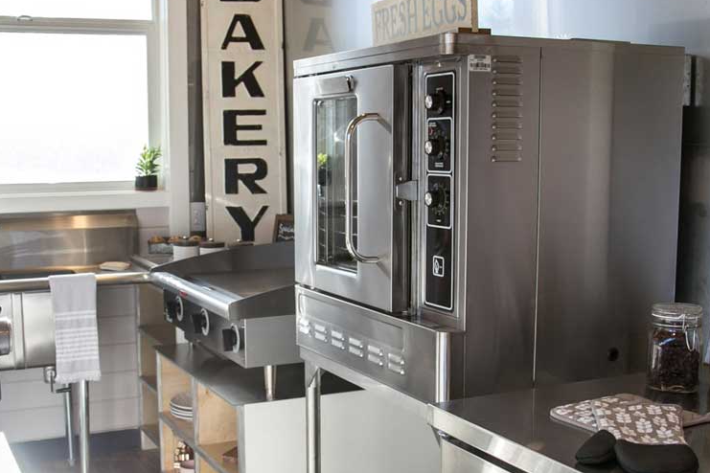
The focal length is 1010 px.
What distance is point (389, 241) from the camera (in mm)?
2275

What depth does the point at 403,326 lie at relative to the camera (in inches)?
87.3

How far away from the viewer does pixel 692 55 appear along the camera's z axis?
239 cm

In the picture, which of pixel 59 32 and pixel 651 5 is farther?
pixel 59 32

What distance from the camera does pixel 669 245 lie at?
2340mm

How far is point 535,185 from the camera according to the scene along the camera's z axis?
215 cm

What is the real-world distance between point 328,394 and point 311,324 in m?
0.30

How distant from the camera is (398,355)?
2.25 m

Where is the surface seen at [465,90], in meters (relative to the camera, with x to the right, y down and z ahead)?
(0.22, -0.29, 2.06)

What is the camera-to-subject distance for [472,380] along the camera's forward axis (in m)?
2.11

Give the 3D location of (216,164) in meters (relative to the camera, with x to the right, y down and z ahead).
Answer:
(-0.63, -0.33, 4.59)

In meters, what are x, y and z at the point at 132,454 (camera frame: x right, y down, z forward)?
(-1.01, 0.99, 4.50)

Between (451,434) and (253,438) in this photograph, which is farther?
(253,438)

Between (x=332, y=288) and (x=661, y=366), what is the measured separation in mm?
882

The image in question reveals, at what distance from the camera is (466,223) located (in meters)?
2.08

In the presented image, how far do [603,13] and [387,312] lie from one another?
994 millimetres

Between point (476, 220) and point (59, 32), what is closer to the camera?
point (476, 220)

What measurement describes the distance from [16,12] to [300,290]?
8.06 feet

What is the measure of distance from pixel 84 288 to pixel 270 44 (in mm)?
1471

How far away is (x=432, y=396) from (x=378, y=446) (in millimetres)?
901

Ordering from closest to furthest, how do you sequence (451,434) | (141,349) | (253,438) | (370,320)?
(451,434) < (370,320) < (253,438) < (141,349)

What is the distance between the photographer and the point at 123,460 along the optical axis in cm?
441

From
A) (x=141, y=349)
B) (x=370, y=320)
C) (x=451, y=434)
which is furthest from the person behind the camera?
(x=141, y=349)
